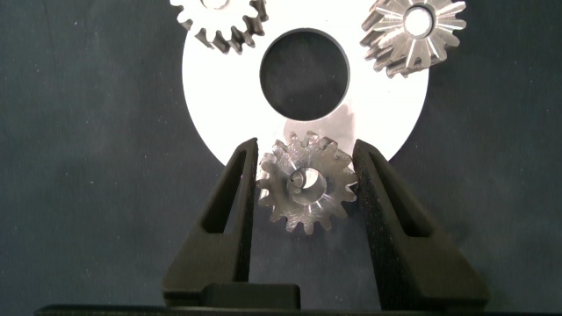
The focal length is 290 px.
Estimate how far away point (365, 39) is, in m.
0.140
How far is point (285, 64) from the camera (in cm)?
16.2
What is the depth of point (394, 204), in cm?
9.5
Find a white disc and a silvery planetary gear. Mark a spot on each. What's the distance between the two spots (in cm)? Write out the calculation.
White disc: pixel (375, 114), depth ≈ 16.0 cm
Silvery planetary gear: pixel (299, 176), depth ≈ 11.9 cm
Offset across the image ≈ 5.6 cm
Depth offset = 16.0 - 11.9 = 4.1 cm
Straight-line distance = √(offset across the image² + depth offset²) = √(5.6² + 4.1²) = 6.9 cm
